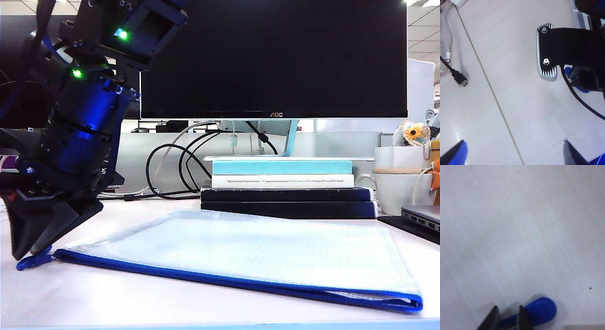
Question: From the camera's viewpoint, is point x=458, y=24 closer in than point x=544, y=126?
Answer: no

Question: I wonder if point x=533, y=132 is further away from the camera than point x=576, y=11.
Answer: no

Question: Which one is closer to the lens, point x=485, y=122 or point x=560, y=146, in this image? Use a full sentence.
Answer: Comparing point x=485, y=122 with point x=560, y=146, the nearer to the camera is point x=560, y=146.

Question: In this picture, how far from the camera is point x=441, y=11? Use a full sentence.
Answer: From where the picture was taken, point x=441, y=11 is about 18.1 in away.

